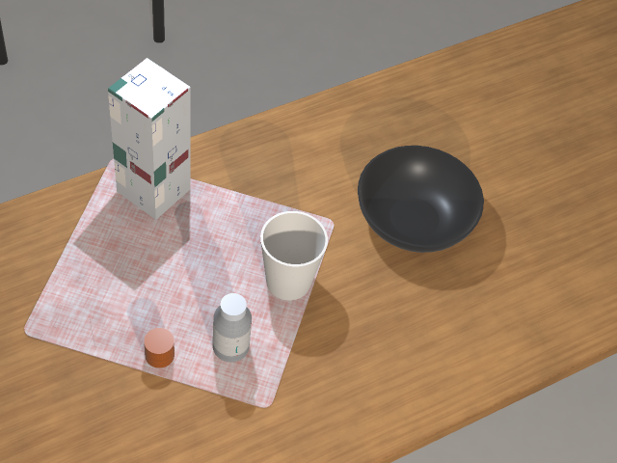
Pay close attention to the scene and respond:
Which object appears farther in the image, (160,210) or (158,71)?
(160,210)

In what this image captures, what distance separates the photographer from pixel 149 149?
1.38 metres

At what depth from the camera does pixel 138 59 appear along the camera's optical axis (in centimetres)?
277.7

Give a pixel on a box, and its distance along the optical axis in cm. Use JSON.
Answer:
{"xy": [151, 137], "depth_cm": 135.3}

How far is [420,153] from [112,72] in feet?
4.55

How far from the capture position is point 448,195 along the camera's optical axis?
1538mm

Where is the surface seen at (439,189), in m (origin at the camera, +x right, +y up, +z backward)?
(0.176, 0.057, -1.544)

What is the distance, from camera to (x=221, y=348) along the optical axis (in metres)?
1.36

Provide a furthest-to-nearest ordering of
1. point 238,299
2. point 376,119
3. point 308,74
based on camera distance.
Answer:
point 308,74 → point 376,119 → point 238,299

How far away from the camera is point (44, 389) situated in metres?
1.34

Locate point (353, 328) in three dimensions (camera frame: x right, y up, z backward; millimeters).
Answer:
(56, -120, -1423)

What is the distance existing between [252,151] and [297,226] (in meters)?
0.20

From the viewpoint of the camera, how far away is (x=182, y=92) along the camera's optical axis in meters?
1.35

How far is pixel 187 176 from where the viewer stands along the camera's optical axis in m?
1.49

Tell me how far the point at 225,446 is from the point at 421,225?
16.03 inches

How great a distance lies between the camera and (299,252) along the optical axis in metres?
1.45

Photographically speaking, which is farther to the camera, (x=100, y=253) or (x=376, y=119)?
(x=376, y=119)

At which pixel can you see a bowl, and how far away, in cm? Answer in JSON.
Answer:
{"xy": [419, 198], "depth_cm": 154.4}

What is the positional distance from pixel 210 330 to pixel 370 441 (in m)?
0.24
